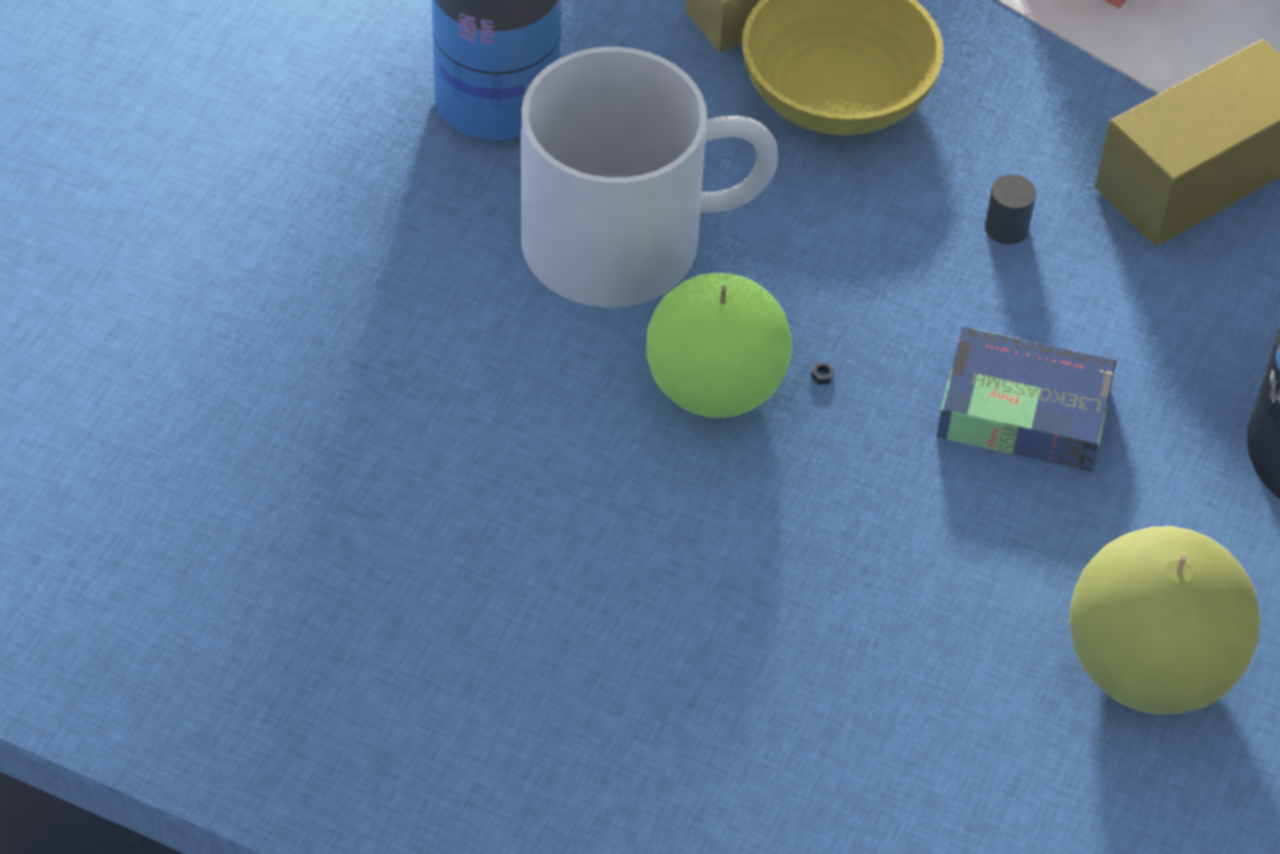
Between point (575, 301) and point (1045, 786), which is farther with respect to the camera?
point (575, 301)

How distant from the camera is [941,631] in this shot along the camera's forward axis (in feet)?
4.458

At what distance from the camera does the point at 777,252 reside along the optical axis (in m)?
1.489

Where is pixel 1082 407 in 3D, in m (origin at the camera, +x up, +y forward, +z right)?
(0.009, 1.411, 0.204)

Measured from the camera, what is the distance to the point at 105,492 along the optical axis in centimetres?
138.9

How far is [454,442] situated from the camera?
1413 mm

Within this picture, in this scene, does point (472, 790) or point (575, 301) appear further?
point (575, 301)

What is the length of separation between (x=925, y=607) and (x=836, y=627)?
0.042 meters

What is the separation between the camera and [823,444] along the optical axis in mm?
1420

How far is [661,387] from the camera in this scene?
1.408 meters

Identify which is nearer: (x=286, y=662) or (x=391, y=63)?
(x=286, y=662)

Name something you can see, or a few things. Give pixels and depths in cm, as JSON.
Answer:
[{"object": "bowl", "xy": [842, 61], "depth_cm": 156.3}, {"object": "cap", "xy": [1010, 209], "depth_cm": 147.7}]

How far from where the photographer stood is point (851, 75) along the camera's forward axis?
5.109ft

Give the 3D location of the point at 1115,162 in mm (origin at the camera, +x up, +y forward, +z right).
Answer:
(129, 1493, 231)

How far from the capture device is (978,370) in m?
1.422

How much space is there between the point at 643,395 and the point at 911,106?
20.9 cm

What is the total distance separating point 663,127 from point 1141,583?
343 millimetres

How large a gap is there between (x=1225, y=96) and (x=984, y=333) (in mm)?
179
